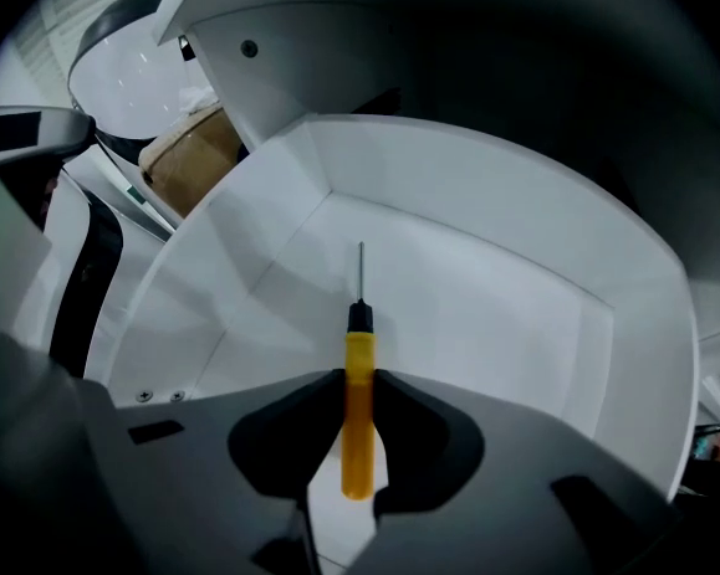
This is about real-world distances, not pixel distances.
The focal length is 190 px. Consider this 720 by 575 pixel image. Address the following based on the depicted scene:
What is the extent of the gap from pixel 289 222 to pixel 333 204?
0.05 metres

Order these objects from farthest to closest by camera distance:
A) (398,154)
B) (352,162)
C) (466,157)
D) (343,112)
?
(343,112) → (352,162) → (398,154) → (466,157)

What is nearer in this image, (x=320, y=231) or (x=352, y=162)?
(x=352, y=162)

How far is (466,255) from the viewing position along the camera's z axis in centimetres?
14.3

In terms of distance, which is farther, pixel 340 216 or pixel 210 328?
pixel 340 216

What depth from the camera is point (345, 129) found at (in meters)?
0.12

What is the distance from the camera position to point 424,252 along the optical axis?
150 mm

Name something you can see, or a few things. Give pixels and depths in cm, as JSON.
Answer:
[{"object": "screwdriver", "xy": [356, 409], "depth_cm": 10.1}, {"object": "open white drawer", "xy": [517, 297], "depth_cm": 12.3}]

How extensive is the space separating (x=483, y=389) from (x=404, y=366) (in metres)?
0.06

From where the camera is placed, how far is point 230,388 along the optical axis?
0.422 feet

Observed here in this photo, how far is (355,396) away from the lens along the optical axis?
10.2 centimetres

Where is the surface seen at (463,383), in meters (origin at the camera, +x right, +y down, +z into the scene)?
(0.070, 0.066, 0.112)

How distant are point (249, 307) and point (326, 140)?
15.8 centimetres

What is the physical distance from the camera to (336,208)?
18.0 cm

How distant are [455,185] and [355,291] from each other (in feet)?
0.36

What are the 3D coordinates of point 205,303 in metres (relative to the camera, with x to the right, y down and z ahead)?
(-0.118, 0.014, 0.120)

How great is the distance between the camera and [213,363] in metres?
0.14

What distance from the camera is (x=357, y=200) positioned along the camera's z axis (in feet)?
0.59
